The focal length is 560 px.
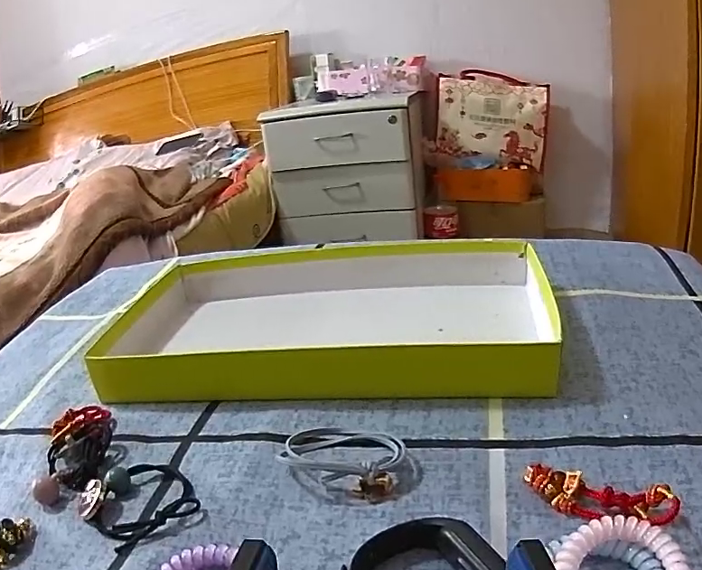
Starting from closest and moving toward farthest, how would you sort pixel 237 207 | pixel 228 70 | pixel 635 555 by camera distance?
pixel 635 555 → pixel 237 207 → pixel 228 70

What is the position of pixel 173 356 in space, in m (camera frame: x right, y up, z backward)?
(-0.098, -0.036, -0.294)

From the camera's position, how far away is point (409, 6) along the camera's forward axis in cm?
167.6

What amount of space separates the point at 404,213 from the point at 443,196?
238 mm

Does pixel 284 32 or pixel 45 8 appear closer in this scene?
pixel 284 32

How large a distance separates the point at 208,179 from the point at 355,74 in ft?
1.842

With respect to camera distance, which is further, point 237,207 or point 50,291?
point 237,207

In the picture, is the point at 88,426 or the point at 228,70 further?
the point at 228,70

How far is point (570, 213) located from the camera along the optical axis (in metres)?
1.808

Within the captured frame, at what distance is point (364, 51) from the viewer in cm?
176.4

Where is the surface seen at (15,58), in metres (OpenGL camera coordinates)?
(-1.496, 1.122, -2.052)

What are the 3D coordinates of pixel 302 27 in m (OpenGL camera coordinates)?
(-0.175, 0.901, -1.777)

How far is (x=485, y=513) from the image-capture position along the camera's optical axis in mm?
201

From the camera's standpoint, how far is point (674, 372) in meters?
0.273

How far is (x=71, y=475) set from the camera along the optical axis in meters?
0.245

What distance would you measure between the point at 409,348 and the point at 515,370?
0.054 metres

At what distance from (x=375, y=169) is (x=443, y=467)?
1.270m

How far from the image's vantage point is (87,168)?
1.704 m

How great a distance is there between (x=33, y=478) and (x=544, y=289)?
0.314 m

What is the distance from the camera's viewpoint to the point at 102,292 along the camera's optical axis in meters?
0.510

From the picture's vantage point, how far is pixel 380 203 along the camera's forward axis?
4.853ft

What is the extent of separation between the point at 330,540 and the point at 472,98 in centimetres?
160.3

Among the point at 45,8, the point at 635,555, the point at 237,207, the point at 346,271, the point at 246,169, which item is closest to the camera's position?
the point at 635,555
